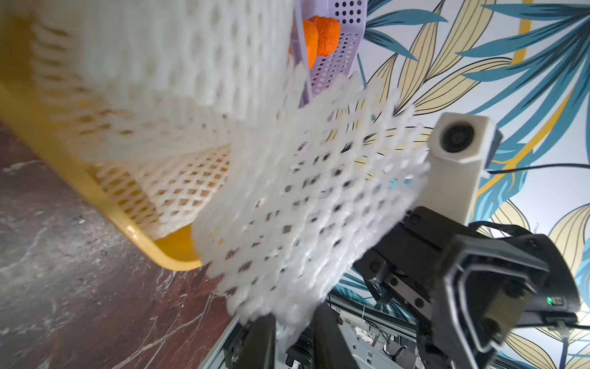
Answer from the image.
Q: Determine whether the orange at (328, 25) is positioned to the right of the gripper in the frame.
A: yes
Q: Determine whether the yellow tray at (173, 252) is positioned to the right of the gripper in the frame.
A: no
Q: need the TCP aimed at the orange at (328, 25), camera frame up or down?
A: up
Q: How far should the end effector advance along its axis to be level with the orange at (328, 25) (centimeters)? Digits only.
A: 33.9
Q: What's the range from the camera to the yellow tray at (173, 252) (centimeters)? Digits only.
A: 12.9
